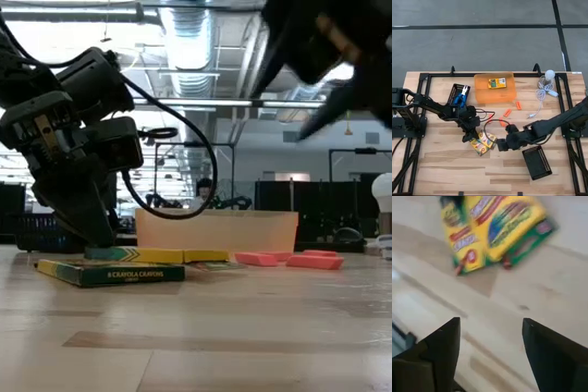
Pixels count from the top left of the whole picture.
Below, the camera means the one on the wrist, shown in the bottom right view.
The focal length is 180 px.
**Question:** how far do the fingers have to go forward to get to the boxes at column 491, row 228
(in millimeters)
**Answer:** 121 mm forward.

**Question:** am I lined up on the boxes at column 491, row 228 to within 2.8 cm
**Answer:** No

